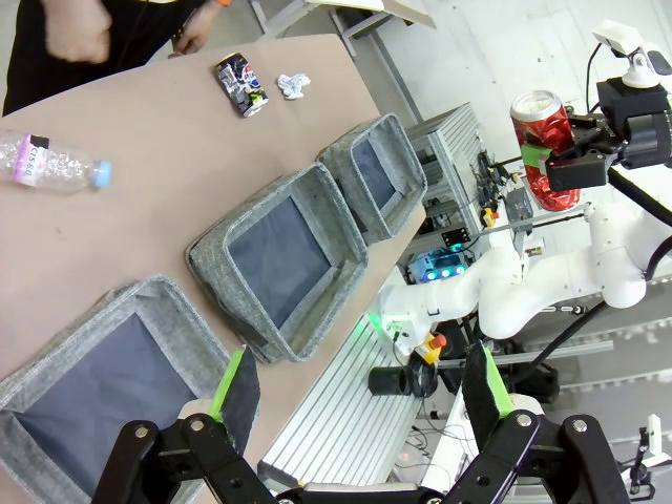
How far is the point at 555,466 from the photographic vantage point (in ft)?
0.278

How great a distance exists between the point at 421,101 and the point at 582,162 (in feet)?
12.010

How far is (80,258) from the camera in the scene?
38.2cm

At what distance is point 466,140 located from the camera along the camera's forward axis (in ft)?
7.380

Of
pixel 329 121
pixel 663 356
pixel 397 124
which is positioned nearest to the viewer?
pixel 329 121

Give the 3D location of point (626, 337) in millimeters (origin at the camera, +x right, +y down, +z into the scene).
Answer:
(2605, 720, 2713)

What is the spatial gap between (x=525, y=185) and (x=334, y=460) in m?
2.543

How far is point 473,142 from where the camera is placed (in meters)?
2.344

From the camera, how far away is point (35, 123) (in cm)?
34.5

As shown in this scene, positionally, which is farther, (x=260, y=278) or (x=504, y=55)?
(x=504, y=55)

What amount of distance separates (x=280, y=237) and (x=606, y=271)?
639mm

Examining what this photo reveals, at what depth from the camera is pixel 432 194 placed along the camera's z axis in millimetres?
2046

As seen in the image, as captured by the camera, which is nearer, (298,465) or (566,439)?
(566,439)

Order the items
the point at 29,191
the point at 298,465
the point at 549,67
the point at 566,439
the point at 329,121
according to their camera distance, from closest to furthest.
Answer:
the point at 566,439 → the point at 29,191 → the point at 298,465 → the point at 329,121 → the point at 549,67

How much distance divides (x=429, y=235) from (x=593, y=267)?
1529 millimetres

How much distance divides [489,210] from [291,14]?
169.3 centimetres

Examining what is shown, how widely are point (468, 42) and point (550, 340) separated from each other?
2960 mm

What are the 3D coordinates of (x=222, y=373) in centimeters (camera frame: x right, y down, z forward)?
(-15.1, 14.7, 45.8)

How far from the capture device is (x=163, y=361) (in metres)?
0.437

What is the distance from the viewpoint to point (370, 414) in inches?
37.98

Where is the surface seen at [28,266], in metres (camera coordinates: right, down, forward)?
(-0.352, 0.009, 0.328)

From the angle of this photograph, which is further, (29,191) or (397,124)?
(397,124)

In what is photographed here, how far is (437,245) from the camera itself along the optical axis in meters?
2.184
